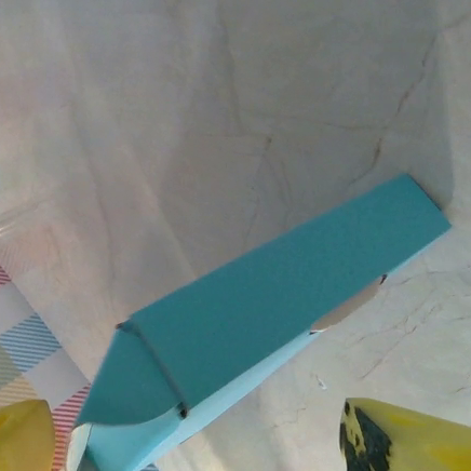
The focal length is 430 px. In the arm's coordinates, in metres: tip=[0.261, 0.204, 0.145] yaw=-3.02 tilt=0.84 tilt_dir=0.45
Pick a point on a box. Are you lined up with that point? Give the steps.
Box: pixel (280, 286)
Where the gripper would land if lowered vertically: (406, 230)
Offset right in the image ≈ -0.013 m
Offset up in the image ≈ 0.000 m
Image right, in the arm's axes = (cos(yaw), sin(yaw)) = (cos(-3.02), sin(-3.02)) = (-0.993, -0.121)
Image up, in the arm's axes = (-sin(yaw), cos(yaw)) = (0.121, -0.993)
Move = offset right * image right + offset up * image up = -0.013 * (-0.993, -0.121) + 0.000 * (0.121, -0.993) = (0.013, 0.002) m
Target = tip + move = (0.261, 0.204) + (0.013, 0.002) = (0.274, 0.206) m
Length of the move = sqrt(0.013^2 + 0.002^2) = 0.013 m
Lined up (within 0.02 m)? 0.013 < 0.02, so yes
